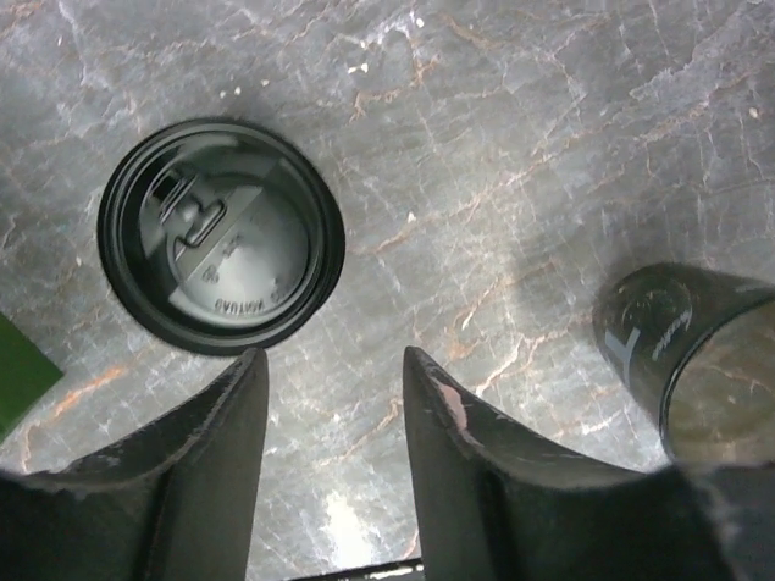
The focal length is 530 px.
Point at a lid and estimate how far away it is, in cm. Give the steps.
Pixel: (222, 238)
Edge pixels: (132, 150), (304, 322)
Size in pixels = √((304 − 132)² + (322 − 150)²) = 243 px
Physical size ≈ 9.5 cm
Distance from the camera = focal length × physical size ÷ size in pixels = 530 × 9.5 ÷ 243 = 20.7 cm
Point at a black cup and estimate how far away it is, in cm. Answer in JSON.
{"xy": [703, 328], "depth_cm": 18.8}
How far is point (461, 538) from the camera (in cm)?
7.4
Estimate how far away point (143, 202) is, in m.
0.21
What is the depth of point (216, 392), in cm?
10.9
